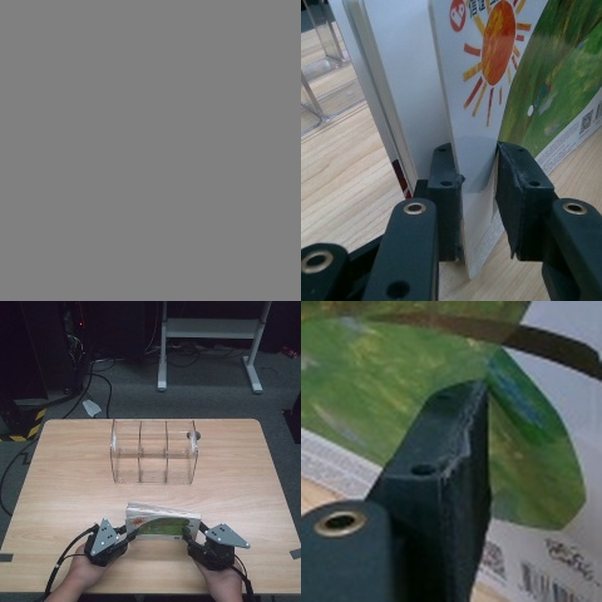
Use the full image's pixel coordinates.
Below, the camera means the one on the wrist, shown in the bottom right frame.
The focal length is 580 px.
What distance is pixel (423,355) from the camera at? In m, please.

0.099

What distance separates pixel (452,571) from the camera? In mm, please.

75

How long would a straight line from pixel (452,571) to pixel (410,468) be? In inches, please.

0.6

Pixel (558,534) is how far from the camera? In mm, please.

104

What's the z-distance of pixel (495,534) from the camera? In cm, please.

13.0

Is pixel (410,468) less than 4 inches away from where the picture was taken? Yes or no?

yes

